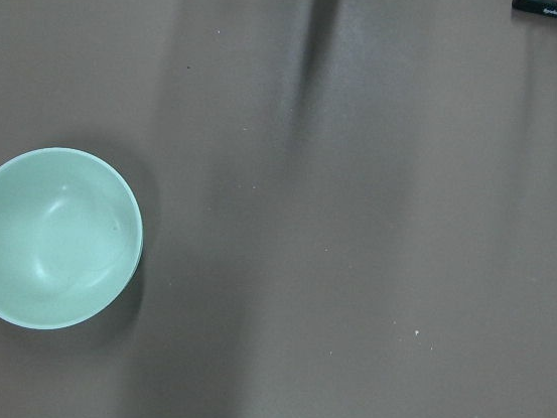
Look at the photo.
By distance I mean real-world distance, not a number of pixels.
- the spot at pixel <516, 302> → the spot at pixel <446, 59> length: 22.3 cm
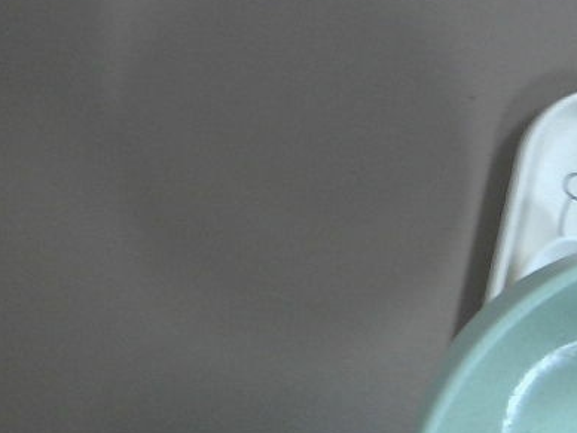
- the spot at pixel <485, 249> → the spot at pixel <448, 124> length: 5.7 cm
